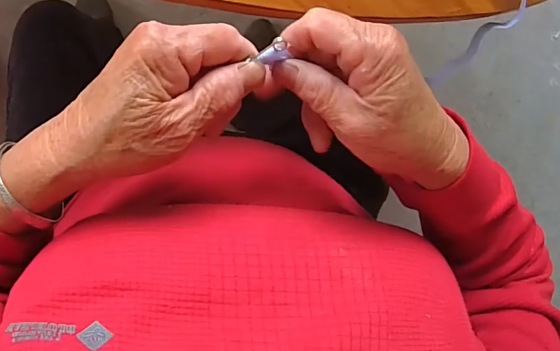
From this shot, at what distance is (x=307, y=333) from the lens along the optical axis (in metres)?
0.197

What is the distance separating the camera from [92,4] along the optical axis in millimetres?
793

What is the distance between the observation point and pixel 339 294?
22.0 centimetres

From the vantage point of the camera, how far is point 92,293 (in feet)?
0.610

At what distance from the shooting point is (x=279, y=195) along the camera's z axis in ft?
0.965

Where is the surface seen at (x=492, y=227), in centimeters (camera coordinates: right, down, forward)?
(14.7, 4.2, 27.4)

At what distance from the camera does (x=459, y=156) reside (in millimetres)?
235

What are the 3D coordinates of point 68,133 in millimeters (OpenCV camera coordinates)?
(-101, -18, 191)

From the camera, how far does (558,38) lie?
3.966 feet

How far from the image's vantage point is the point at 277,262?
0.733ft

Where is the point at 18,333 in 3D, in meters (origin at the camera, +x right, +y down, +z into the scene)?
(-0.111, 0.079, 0.164)

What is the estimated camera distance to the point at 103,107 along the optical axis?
0.608ft
